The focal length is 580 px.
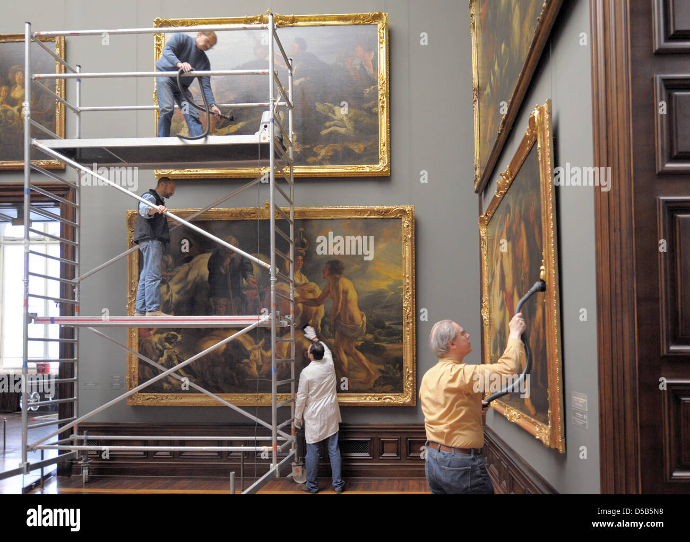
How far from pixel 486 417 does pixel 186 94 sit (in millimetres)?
5248

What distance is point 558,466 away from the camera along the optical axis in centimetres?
331

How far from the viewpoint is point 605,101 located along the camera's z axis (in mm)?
2461

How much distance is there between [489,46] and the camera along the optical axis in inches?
247

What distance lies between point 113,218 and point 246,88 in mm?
2661

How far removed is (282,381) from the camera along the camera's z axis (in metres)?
7.24

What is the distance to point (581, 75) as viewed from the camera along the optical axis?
111 inches

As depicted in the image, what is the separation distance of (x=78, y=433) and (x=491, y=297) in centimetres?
593

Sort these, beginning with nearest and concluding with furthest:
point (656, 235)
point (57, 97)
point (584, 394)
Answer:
1. point (656, 235)
2. point (584, 394)
3. point (57, 97)

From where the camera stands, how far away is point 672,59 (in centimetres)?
236

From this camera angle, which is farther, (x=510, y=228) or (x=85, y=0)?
(x=85, y=0)

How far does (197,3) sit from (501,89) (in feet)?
17.2

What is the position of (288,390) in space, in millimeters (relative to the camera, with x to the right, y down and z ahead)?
(-752, 1584, 7738)

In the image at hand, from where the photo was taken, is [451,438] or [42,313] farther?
[42,313]

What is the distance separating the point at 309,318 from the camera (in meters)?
8.06

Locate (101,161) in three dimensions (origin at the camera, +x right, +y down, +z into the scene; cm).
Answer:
(-317, -143, 757)

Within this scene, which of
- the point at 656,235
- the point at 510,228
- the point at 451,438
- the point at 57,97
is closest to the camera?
the point at 656,235

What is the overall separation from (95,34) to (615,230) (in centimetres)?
677

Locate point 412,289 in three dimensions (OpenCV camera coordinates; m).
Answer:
(0.92, 0.26, 7.95)

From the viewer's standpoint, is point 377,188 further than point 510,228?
Yes

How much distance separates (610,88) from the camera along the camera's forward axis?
244cm

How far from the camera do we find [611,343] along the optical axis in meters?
2.41

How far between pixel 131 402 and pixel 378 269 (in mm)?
3877
